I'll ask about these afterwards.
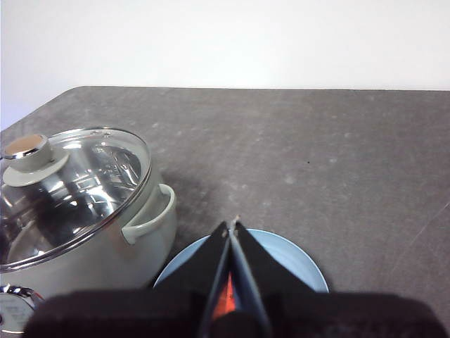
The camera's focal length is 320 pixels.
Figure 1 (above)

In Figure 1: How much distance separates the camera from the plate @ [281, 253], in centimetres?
approximately 39.6 cm
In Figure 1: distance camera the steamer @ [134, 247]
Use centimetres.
approximately 33.4 cm
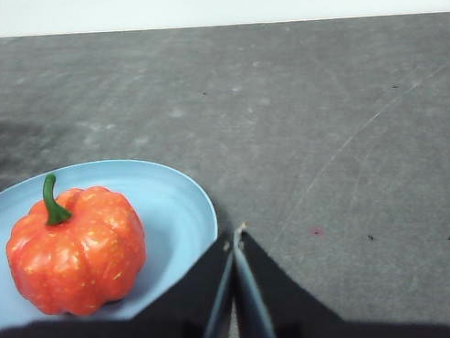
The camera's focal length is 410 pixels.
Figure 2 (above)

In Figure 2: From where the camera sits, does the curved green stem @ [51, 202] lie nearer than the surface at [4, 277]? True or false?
true
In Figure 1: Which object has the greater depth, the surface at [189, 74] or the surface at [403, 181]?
the surface at [189, 74]
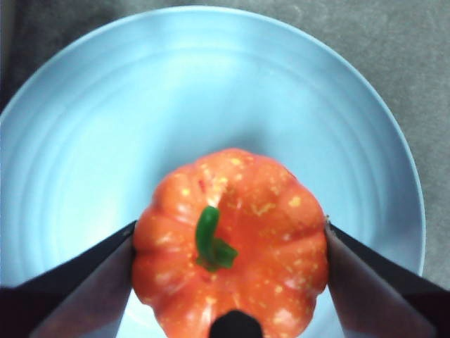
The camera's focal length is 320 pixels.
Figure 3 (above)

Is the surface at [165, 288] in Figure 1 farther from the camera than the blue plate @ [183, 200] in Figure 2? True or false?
false
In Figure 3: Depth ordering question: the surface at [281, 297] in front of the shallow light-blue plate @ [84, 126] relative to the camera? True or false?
true
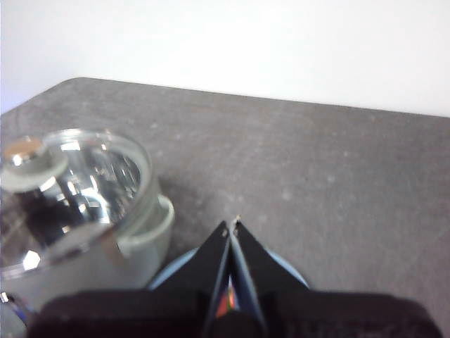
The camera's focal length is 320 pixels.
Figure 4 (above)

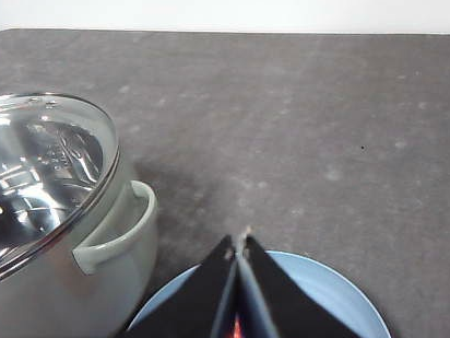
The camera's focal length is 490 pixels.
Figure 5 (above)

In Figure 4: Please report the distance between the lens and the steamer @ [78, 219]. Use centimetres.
approximately 46.6 cm
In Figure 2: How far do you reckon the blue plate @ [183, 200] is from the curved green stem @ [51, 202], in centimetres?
approximately 10.5 cm
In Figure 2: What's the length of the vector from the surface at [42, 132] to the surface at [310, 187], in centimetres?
approximately 30.7 cm
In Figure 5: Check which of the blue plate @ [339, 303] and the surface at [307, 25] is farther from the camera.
the surface at [307, 25]
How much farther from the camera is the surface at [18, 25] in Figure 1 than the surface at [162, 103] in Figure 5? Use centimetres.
25.3 cm
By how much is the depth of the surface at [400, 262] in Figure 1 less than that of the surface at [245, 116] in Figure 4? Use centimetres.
35.7 cm
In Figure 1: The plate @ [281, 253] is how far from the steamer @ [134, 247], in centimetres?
approximately 17.8 cm
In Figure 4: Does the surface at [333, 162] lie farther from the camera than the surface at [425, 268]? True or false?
true
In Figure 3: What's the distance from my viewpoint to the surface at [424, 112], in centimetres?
approximately 18.0 cm
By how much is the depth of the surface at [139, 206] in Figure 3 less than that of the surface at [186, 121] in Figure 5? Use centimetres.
48.1 cm
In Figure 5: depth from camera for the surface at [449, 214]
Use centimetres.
approximately 44.8 cm
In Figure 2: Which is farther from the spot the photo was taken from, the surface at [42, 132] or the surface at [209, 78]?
the surface at [209, 78]
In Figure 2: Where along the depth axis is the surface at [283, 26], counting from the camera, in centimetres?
approximately 69.5 cm
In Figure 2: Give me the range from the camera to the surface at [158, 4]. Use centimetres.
approximately 74.3 cm
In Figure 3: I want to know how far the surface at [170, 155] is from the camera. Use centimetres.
approximately 16.4 cm
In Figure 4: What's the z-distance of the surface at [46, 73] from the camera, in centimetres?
approximately 102.2 cm
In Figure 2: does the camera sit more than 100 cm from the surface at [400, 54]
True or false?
false
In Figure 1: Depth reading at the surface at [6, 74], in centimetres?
approximately 106.7 cm
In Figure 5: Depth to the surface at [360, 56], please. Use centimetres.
approximately 69.8 cm
